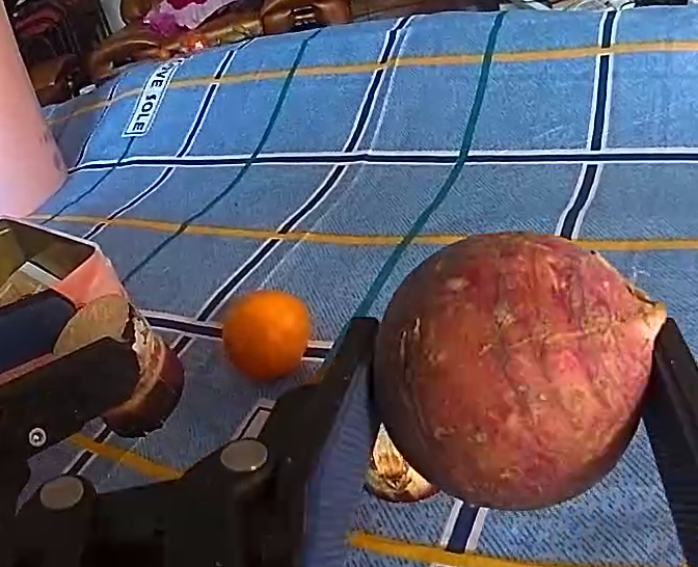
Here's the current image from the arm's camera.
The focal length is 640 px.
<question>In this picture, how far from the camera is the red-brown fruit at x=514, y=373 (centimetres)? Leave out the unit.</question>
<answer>9.2</answer>
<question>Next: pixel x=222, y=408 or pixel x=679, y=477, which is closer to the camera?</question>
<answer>pixel x=679, y=477</answer>
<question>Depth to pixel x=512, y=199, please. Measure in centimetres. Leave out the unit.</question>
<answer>31.9</answer>
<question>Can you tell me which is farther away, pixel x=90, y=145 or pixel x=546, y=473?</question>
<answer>pixel x=90, y=145</answer>
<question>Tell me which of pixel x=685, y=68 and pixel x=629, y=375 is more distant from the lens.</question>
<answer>pixel x=685, y=68</answer>
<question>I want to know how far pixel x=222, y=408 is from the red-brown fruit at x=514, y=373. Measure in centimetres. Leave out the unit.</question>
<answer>18.2</answer>
